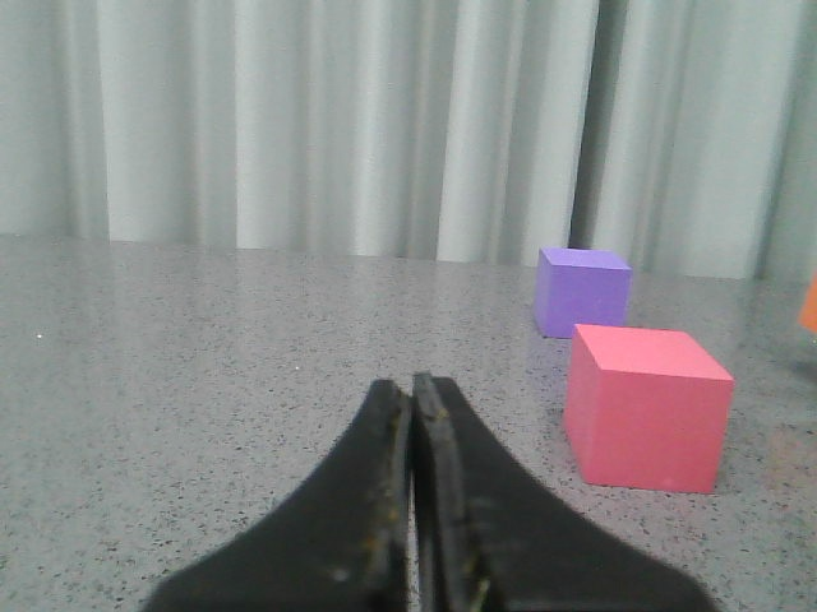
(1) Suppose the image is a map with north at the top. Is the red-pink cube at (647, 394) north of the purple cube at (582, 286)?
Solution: no
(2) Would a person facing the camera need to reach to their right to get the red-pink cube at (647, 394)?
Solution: no
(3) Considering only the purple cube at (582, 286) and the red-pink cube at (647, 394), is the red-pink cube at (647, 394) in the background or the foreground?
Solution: the foreground
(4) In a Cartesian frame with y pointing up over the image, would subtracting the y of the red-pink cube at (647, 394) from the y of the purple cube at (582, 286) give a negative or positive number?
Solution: positive
